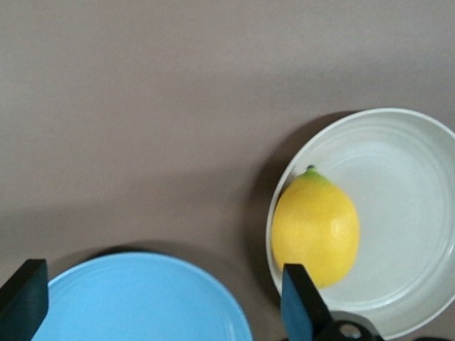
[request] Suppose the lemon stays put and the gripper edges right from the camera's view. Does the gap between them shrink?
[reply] yes
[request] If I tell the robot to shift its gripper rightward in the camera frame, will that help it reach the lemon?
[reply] yes
